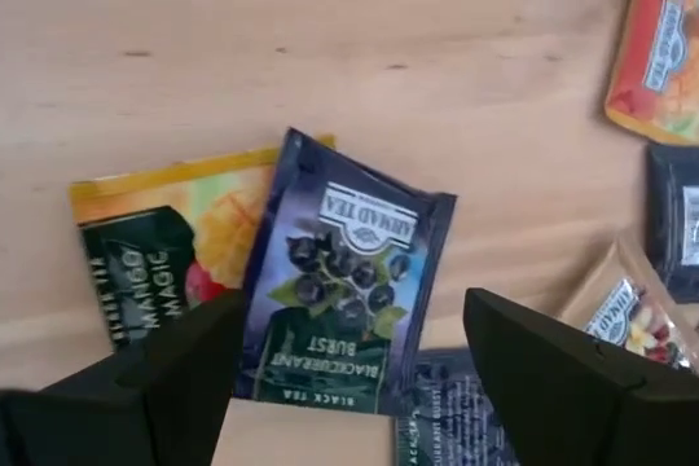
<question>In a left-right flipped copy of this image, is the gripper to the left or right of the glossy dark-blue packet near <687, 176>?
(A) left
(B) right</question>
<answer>B</answer>
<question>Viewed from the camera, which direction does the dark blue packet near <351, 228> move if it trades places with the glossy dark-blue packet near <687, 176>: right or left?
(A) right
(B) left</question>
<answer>A</answer>
